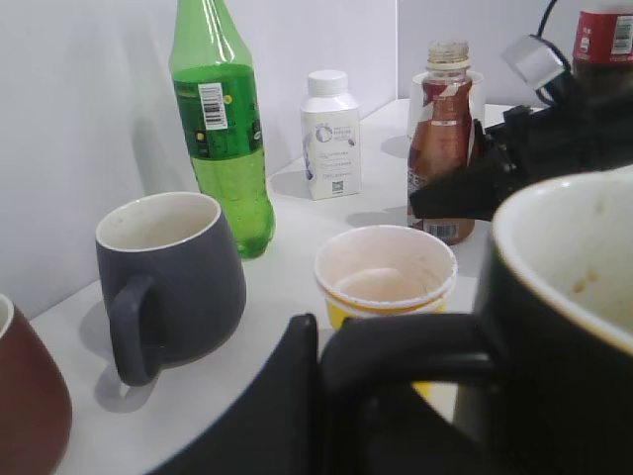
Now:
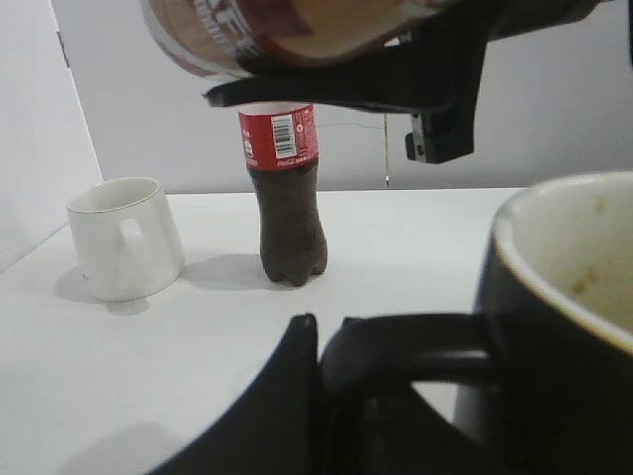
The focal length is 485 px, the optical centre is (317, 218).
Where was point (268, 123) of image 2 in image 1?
[612, 22]
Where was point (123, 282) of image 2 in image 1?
hidden
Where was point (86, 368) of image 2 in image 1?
hidden
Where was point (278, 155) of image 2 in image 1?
[612, 52]
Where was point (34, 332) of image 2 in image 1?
[376, 171]
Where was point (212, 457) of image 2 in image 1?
on the gripper
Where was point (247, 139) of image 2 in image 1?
[587, 35]
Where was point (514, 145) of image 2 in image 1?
out of view
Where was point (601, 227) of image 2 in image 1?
moved
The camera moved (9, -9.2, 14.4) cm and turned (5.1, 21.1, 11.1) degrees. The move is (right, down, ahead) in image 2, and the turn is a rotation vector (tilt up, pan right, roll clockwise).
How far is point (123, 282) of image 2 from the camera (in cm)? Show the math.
Same point in image 1: hidden, so can't triangulate
Depth by eye ≈ 42.9 cm
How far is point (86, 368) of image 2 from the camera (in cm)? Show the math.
Same point in image 1: hidden, so can't triangulate
Depth by eye ≈ 35.9 cm
